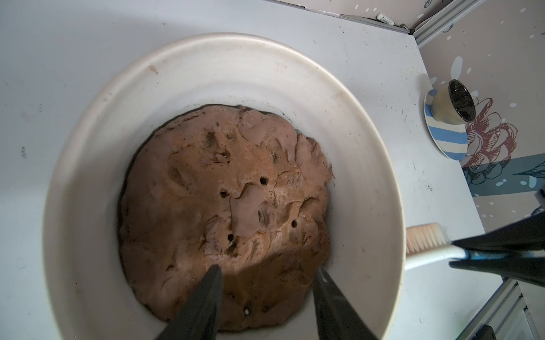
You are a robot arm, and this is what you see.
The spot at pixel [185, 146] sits 15.2 centimeters from the camera.
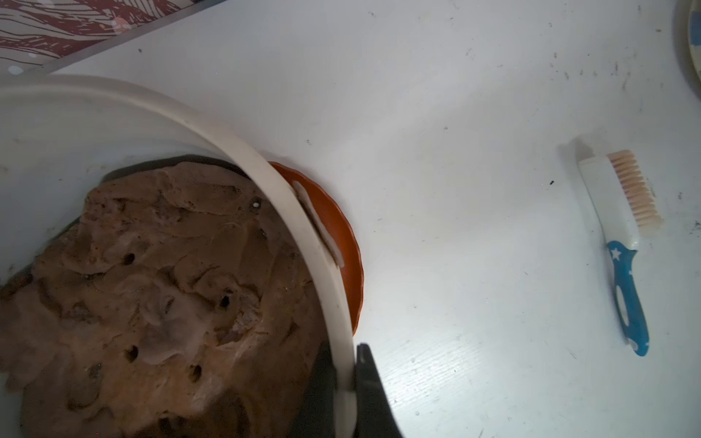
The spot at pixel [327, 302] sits 8.7 centimeters from the camera.
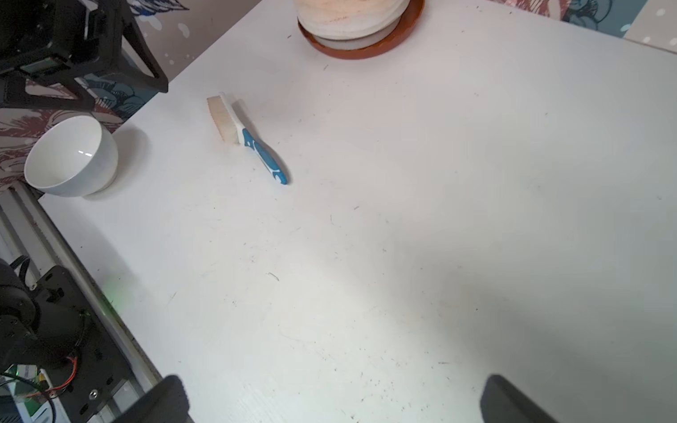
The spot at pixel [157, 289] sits 37.8 centimeters from the camera.
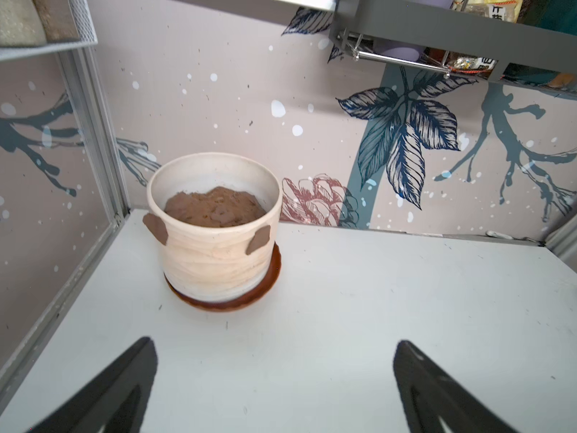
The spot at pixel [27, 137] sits 33.2 centimeters from the camera.
